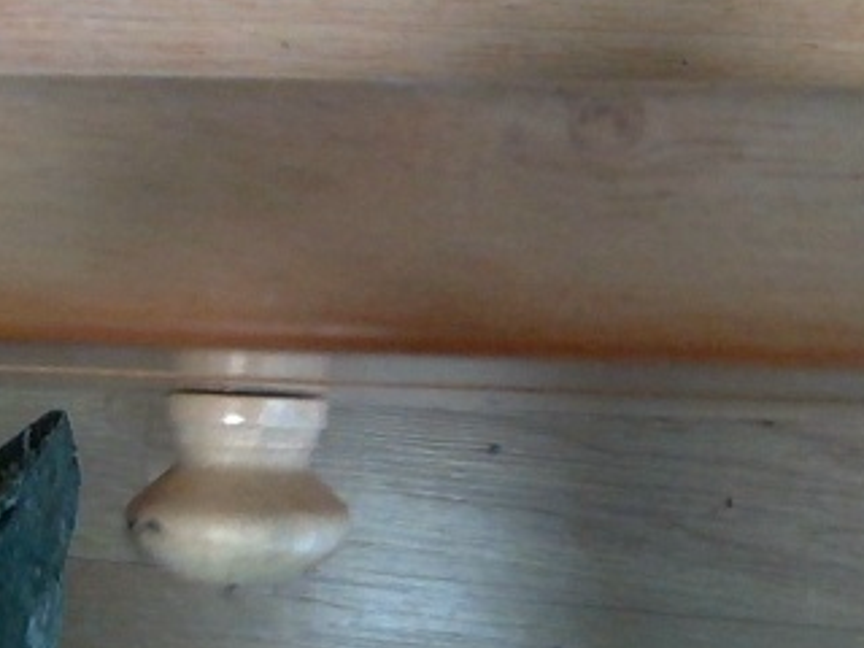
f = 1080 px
(1) If the picture stays fixed, which way must the frame move to put the round knob in the centre, left or right? Answer in JSON.
Solution: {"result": "left"}
(2) Taking min over x of the image's centre point and the round knob, which would be picked, the centre or the object? Answer in JSON.
Solution: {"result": "the object"}
